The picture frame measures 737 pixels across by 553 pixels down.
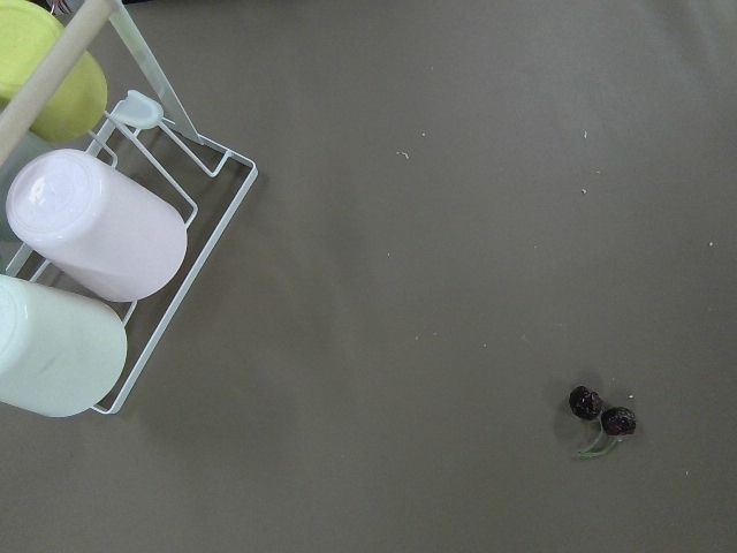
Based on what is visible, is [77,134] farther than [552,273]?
No

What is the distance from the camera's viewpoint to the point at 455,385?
0.426m

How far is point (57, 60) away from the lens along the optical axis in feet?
0.936

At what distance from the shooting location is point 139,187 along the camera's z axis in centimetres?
33.0

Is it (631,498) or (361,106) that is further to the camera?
(361,106)

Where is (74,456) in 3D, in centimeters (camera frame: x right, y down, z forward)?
(-22.3, 13.4, 40.3)

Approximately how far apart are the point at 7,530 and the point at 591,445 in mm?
444

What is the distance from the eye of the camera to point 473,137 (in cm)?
47.8

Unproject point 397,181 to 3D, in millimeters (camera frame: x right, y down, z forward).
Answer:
(25, -85, 465)

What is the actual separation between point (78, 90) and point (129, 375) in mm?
209

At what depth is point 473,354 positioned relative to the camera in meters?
0.432

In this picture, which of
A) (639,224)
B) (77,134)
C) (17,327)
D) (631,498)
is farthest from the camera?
(639,224)

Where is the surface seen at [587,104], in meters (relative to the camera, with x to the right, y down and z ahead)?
(0.200, -0.161, 0.490)

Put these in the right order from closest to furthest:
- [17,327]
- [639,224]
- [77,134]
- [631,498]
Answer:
[17,327] → [77,134] → [631,498] → [639,224]

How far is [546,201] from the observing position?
46.6cm

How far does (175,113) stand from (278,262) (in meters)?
0.143

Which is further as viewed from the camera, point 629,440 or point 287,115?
point 287,115

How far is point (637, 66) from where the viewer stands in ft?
1.648

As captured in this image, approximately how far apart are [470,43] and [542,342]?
11.17 inches

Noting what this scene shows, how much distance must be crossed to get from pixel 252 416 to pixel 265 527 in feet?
0.264

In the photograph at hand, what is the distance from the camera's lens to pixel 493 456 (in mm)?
415

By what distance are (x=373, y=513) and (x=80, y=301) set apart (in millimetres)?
253

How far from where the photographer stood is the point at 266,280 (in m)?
0.440
